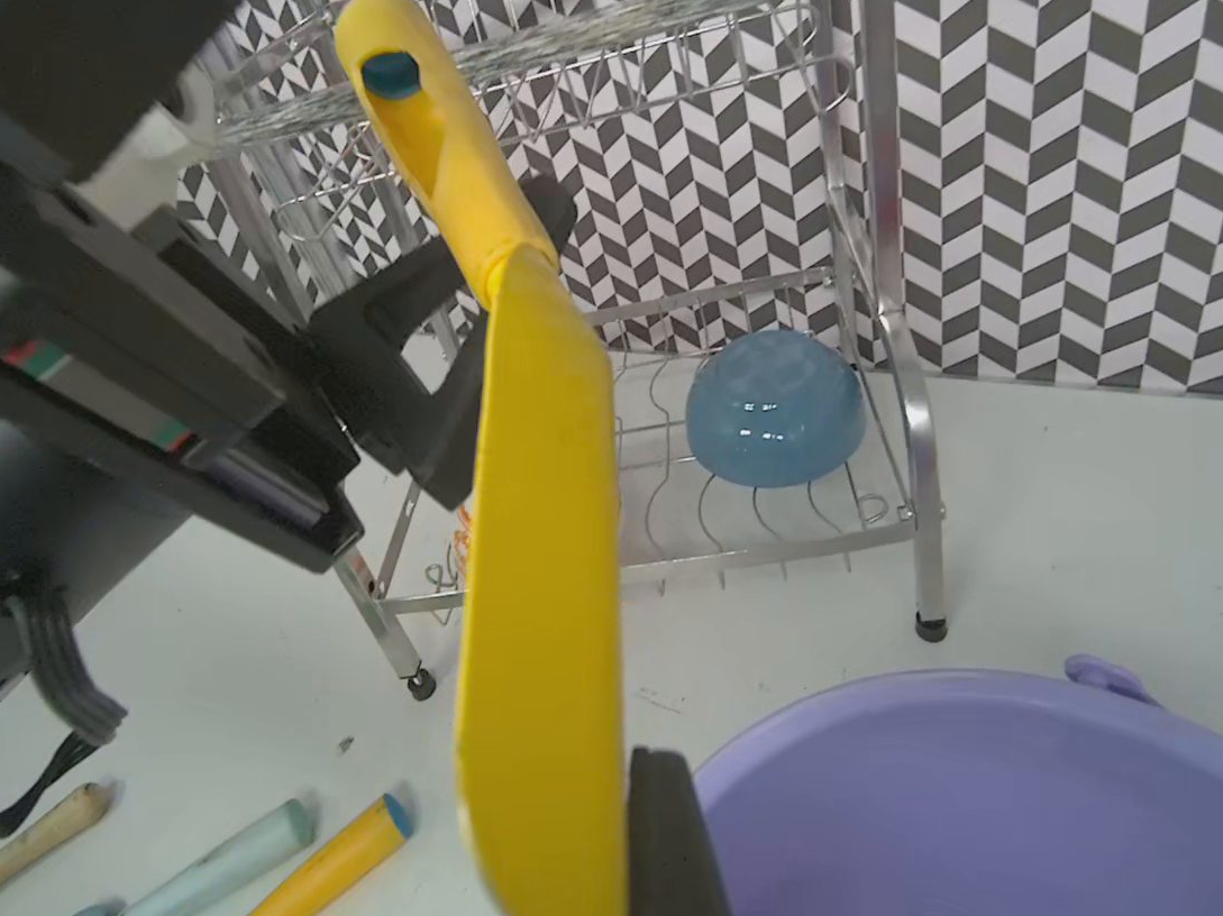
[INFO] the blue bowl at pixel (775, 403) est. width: 10.5 cm
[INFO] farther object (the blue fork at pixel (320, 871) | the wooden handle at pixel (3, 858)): The wooden handle
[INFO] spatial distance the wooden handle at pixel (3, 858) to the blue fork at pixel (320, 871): 21.8 cm
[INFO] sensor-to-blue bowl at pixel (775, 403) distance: 44.6 cm
